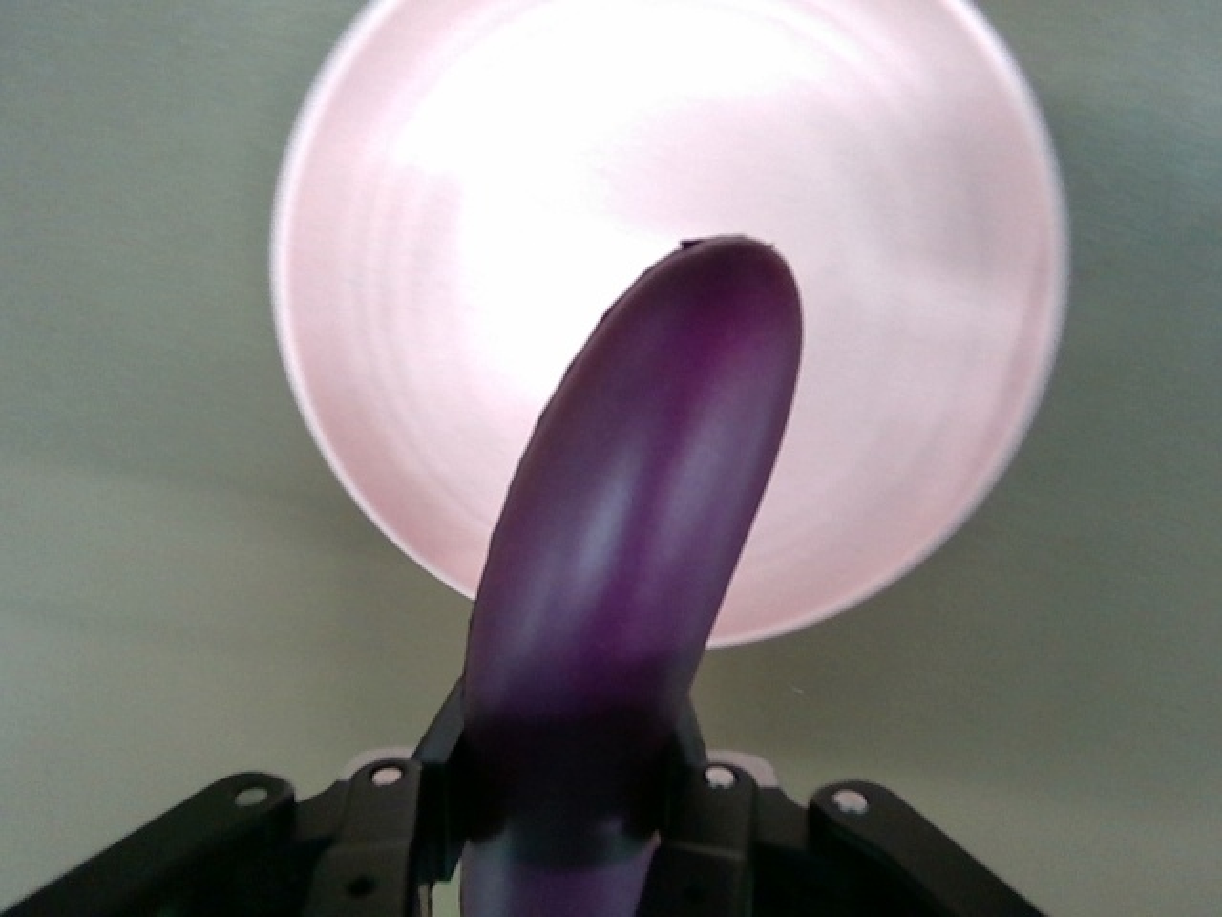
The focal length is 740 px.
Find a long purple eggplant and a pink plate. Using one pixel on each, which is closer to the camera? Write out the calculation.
Long purple eggplant: at (652, 453), depth: about 9.8 cm
Pink plate: at (499, 157), depth: about 18.9 cm
Compare the depths: 9.8 < 18.9
Answer: long purple eggplant
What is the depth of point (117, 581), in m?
0.274
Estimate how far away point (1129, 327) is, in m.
0.207
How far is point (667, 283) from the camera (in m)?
0.102
